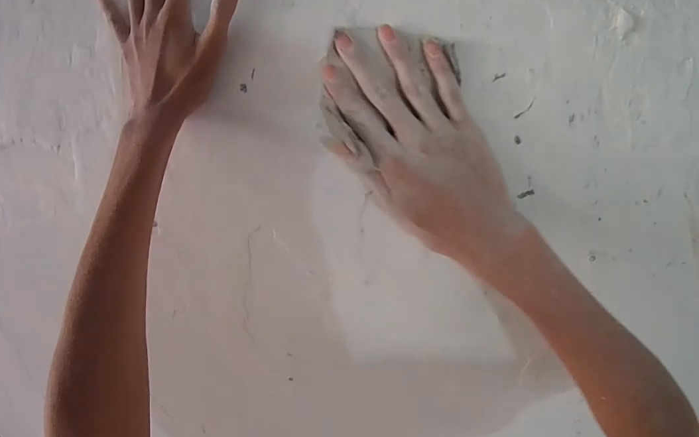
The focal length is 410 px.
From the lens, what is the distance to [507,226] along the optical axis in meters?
0.26

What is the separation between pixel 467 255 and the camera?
0.886 ft

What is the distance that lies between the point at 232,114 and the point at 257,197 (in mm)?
74

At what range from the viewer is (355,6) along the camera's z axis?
269 millimetres

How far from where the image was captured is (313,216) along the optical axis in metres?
0.34

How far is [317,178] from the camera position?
0.33 m

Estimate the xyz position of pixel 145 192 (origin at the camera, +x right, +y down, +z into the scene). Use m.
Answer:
(-0.144, -0.018, 0.264)

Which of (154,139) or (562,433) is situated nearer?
(154,139)

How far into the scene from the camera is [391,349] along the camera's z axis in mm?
393

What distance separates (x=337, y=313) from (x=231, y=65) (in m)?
0.24

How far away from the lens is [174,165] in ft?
1.14

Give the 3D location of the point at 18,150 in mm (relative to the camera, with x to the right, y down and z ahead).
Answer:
(-420, -88, 387)

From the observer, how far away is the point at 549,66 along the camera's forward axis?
0.851 ft

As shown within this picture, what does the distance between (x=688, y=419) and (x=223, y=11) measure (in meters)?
0.48

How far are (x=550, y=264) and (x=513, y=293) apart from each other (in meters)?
0.03

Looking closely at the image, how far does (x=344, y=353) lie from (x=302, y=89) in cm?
26.0

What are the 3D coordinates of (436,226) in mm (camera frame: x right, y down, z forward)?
(60, 5, 278)

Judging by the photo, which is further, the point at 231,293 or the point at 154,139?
the point at 231,293

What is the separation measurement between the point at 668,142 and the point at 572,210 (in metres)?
0.10

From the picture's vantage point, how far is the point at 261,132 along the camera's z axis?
12.69 inches
